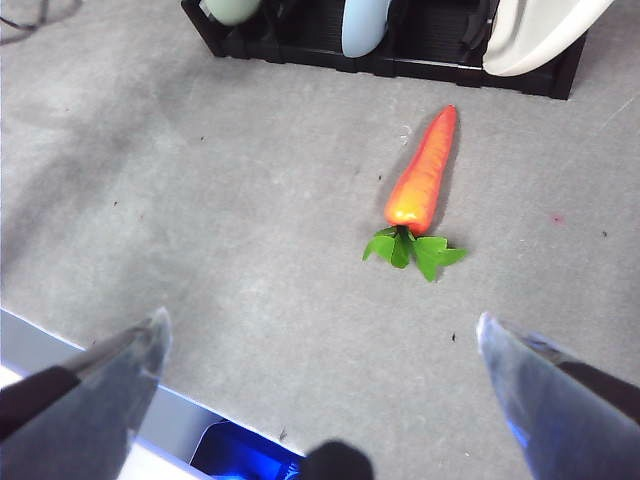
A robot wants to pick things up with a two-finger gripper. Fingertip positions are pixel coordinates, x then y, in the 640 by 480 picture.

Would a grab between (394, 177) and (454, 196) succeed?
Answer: Yes

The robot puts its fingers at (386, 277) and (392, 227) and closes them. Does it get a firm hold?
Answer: No

